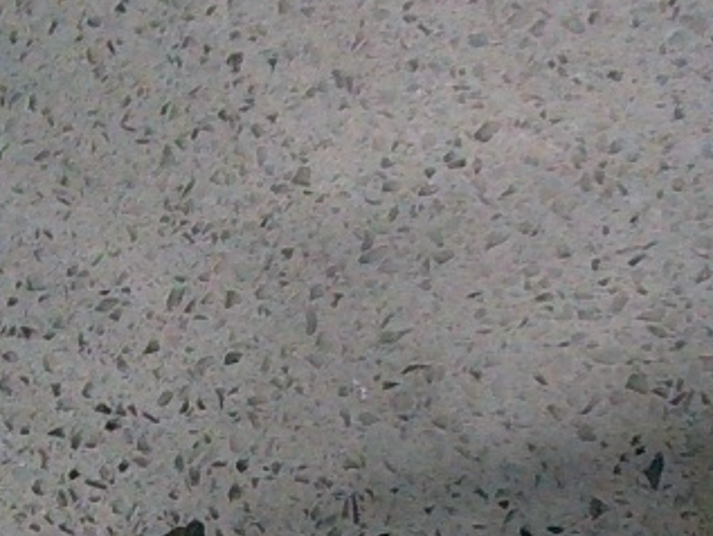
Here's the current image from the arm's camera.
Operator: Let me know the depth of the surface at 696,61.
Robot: Approx. 14.0 cm.
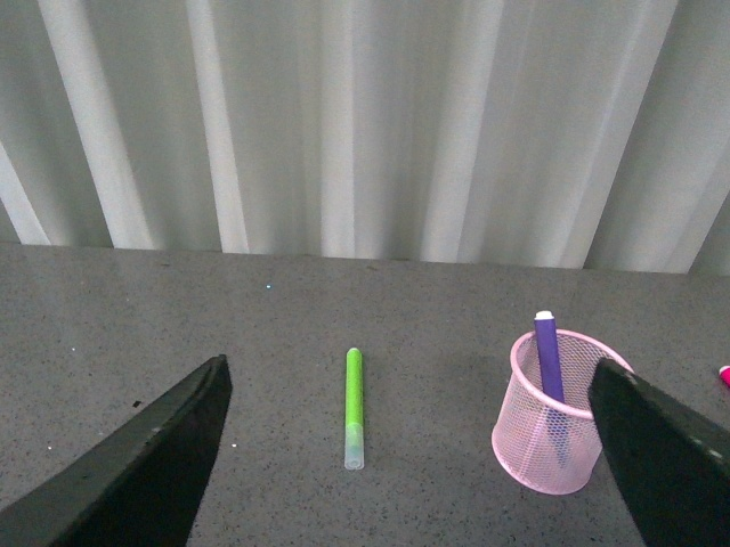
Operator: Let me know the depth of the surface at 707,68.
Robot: Approx. 52.9 cm.
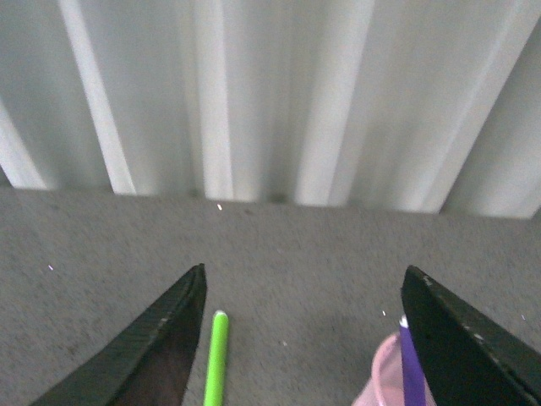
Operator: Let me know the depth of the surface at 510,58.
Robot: Approx. 39.1 cm.
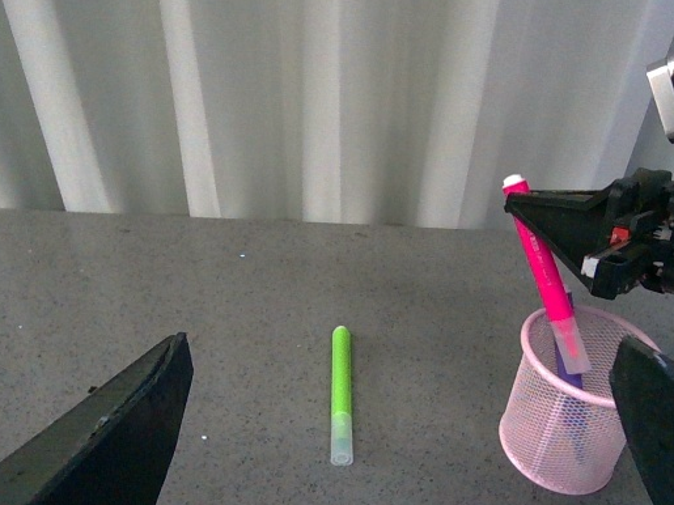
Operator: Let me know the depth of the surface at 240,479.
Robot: Approx. 35.7 cm.
